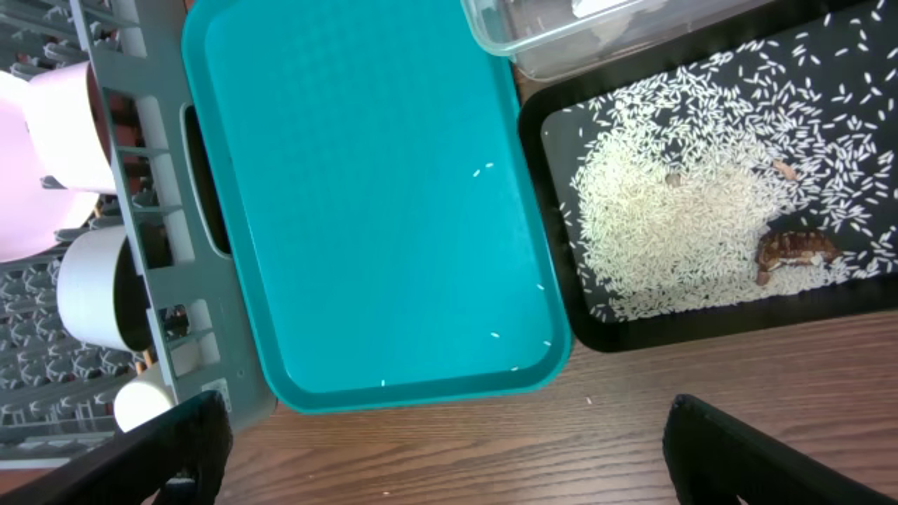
Operator: Determine whether the black tray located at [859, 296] is within 200 millimeters of the end-effector fingertips.
Robot: no
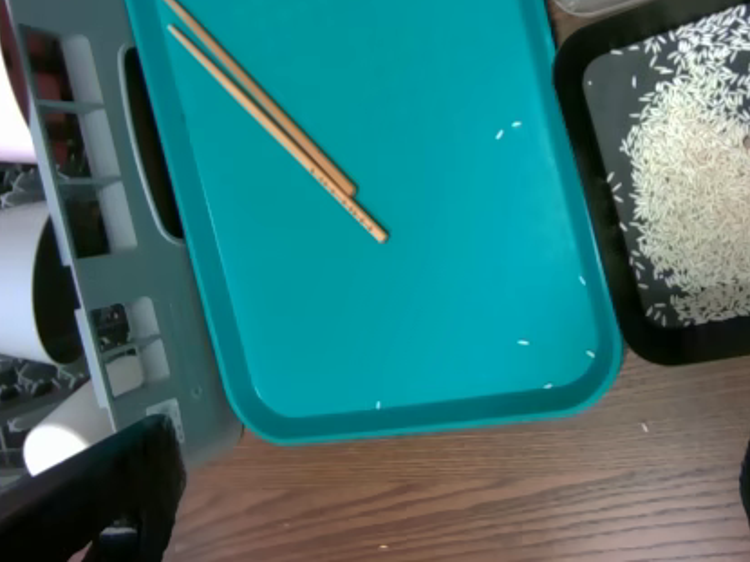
Operator: Determine whether the small cup located at [17, 288] is within 200 millimeters of the end-effector fingertips.
Robot: no
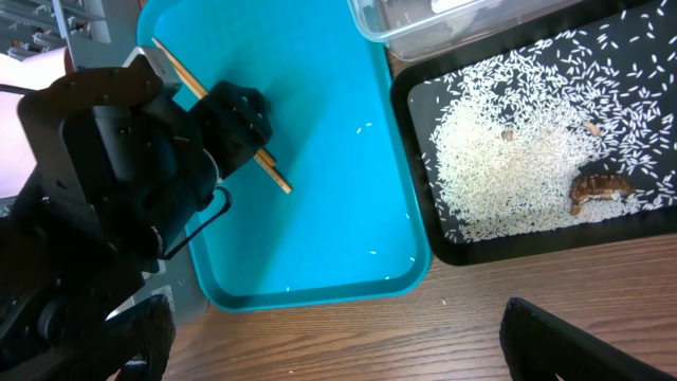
Operator: Determine whether the black tray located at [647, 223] is within 600 millimeters of the end-effector fingertips.
Robot: yes
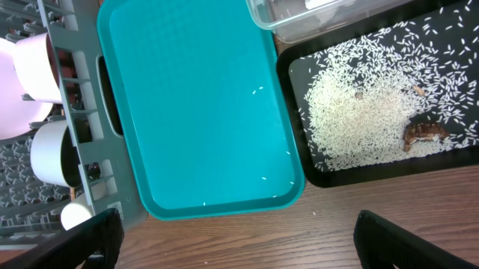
Operator: Determine whether the black tray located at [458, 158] is within 130 millimeters of the end-effector fingertips.
Robot: no
